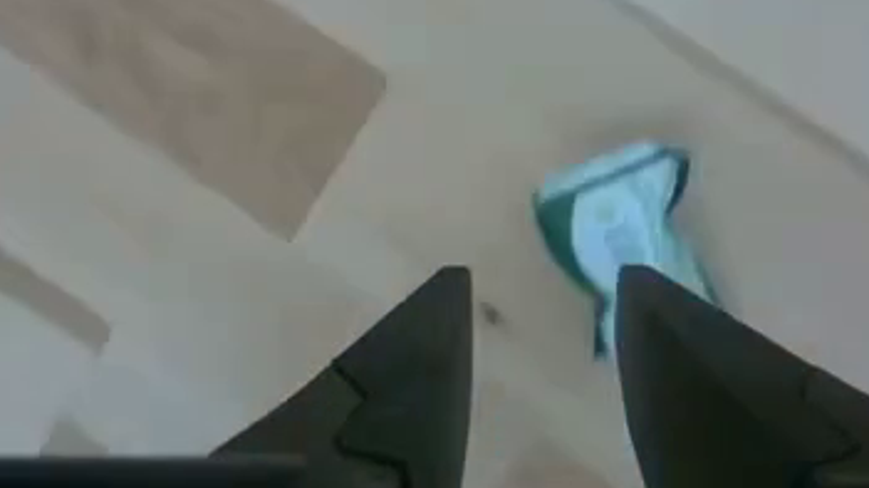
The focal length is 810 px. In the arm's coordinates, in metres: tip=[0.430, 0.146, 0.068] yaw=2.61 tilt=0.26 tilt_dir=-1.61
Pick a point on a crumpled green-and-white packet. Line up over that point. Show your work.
Crumpled green-and-white packet: pixel (617, 234)
Spot straight below the gripper: (556, 203)
Error right in the image: about 0.014 m
Error up in the image: about -0.006 m
Image right, in the arm's axes = (cos(yaw), sin(yaw)) = (cos(2.61), sin(2.61)) = (-0.862, 0.507)
Image up, in the arm's axes = (-sin(yaw), cos(yaw)) = (-0.507, -0.862)
Move = error right * image right + error up * image up = 0.014 * (-0.862, 0.507) + (-0.006) * (-0.507, -0.862) = (-0.009, 0.012) m
New position = tip + move = (0.430, 0.146) + (-0.009, 0.012) = (0.421, 0.158) m
Length of the move = sqrt((-0.009)^2 + 0.012^2) = 0.015 m
Lined up to begin with (within 0.02 m)? 0.015 < 0.02, so yes
